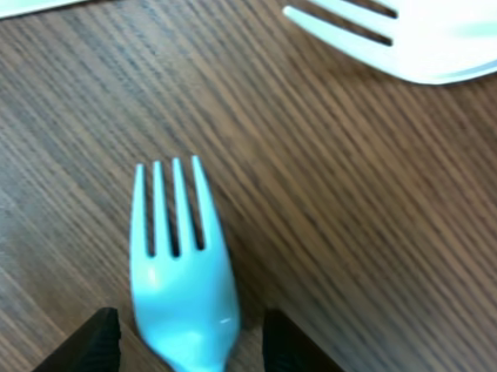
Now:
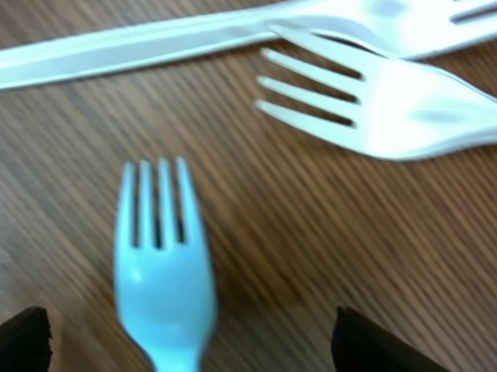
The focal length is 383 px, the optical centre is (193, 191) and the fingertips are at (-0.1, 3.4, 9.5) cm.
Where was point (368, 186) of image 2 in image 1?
[405, 115]
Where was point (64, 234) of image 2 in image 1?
[70, 176]
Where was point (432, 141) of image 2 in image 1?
[482, 58]
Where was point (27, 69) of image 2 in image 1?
out of view
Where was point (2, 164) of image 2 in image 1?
[3, 103]
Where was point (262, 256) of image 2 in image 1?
[287, 198]
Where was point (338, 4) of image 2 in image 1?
out of view
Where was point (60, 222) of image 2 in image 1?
[66, 164]
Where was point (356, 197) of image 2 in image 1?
[392, 129]
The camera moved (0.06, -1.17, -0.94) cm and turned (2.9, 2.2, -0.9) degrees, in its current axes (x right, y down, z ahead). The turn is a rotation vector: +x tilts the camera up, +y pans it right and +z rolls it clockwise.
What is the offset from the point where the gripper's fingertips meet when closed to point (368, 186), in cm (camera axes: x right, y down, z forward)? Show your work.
In image 1: (405, 115)
Lens distortion: small
With the camera's turn undone = (405, 115) rotated by (-2.9, -2.2, 0.9) degrees = (385, 139)
Disparity in y = 139 - 186 = -47 px
Pixels from centre = 139 - 191 = -52 px
Depth = (focal length * move down - pixels from centre * move ahead) / disparity = (383 * (-1.17) - (-52) * (-0.94)) / (-47) = (-448.11 - 48.88) / (-47) = -496.99 / (-47) = 10.6 cm
Right of the camera = (x - centre x) * depth / focal length = (368 - 193) * 10.6 / 383 = 4.8 cm
Down from the camera = (y - centre y) * depth / focal length = (186 - 191) * 10.6 / 383 = -0.1 cm
From the fingertips = (right, down, depth) - fingertips = (4.8, -0.1, 10.6) - (-0.1, 3.4, 9.5) = (4.9, -3.5, 1.1) cm
Between the fingers? no
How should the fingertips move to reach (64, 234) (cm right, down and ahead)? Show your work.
In image 1: (70, 176)
Lens distortion: small
With the camera's turn undone = (70, 176) rotated by (-2.9, -2.2, 0.9) degrees = (54, 193)
Disparity in y = 193 - 234 = -41 px
Pixels from centre = 193 - 191 = 2 px
Depth = (focal length * move down - pixels from centre * move ahead) / disparity = (383 * (-1.17) - 2 * (-0.94)) / (-41) = (-448.11 - (-1.88)) / (-41) = -446.23 / (-41) = 10.9 cm
Right of the camera = (x - centre x) * depth / focal length = (64 - 193) * 10.9 / 383 = -3.7 cm
Down from the camera = (y - centre y) * depth / focal length = (234 - 191) * 10.9 / 383 = 1.2 cm
From the fingertips = (right, down, depth) - fingertips = (-3.7, 1.2, 10.9) - (-0.1, 3.4, 9.5) = (-3.6, -2.2, 1.4) cm
Between the fingers? no
